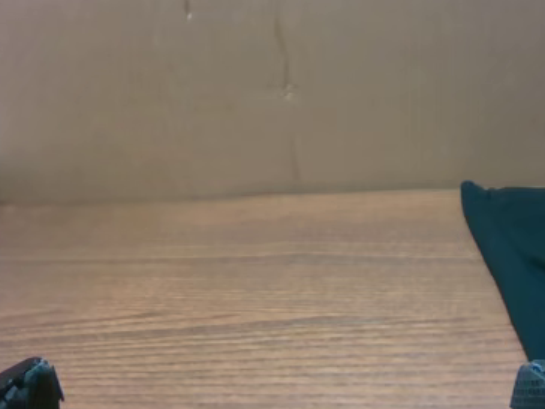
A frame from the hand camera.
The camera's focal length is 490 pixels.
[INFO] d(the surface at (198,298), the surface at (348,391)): 7.1 inches
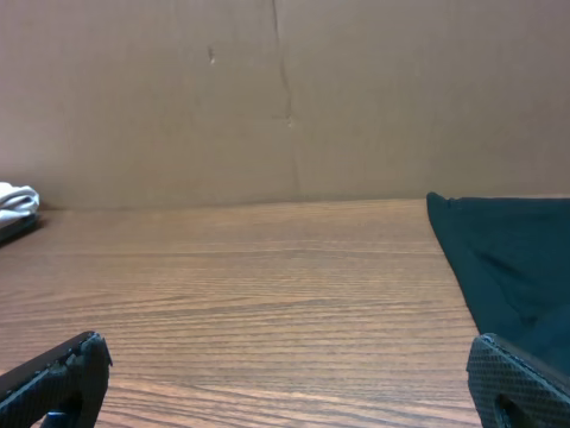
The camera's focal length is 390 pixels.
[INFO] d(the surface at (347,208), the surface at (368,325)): 10.4 inches
